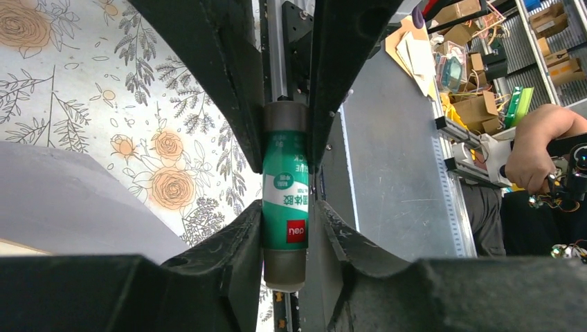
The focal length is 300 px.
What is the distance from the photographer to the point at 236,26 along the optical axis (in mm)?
88

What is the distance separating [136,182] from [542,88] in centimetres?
402.1

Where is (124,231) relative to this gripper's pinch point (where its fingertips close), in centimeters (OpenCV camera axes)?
(-13.5, 3.1, 8.9)

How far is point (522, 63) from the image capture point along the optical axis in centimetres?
324.6

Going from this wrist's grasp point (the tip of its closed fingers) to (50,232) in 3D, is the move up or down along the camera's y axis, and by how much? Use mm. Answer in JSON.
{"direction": "down", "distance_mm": 26}

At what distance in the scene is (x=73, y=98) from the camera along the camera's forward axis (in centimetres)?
24.0

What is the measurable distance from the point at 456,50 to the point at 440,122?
256.1 cm

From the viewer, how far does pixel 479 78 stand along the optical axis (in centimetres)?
300.7

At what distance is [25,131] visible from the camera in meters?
0.21

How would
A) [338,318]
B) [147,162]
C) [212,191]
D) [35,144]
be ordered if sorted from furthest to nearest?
1. [212,191]
2. [147,162]
3. [35,144]
4. [338,318]

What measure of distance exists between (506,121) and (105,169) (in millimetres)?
3309

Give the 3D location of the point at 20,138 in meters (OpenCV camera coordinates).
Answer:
(-0.197, -0.022, 0.211)

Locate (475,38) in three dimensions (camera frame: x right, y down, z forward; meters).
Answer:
(1.977, -1.430, 3.216)

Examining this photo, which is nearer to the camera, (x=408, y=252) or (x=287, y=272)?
(x=287, y=272)

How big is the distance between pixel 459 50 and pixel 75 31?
10.782 ft

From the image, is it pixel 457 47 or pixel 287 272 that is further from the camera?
pixel 457 47

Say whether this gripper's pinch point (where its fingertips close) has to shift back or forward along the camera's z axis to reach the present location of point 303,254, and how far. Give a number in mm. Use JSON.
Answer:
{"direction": "back", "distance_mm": 27}

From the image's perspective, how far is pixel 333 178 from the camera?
1.391ft

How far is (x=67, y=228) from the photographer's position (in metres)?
0.21

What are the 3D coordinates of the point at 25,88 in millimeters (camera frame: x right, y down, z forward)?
(-202, -61, 221)

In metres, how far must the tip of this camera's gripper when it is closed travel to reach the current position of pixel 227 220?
0.17

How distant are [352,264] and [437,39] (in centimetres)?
319.9

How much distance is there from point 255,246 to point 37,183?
20.5 centimetres

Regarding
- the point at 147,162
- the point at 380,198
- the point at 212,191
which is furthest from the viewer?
the point at 380,198

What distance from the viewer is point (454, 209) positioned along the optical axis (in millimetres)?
690

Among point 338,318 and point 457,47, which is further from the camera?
point 457,47

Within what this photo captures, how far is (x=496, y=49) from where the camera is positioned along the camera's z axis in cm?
318.8
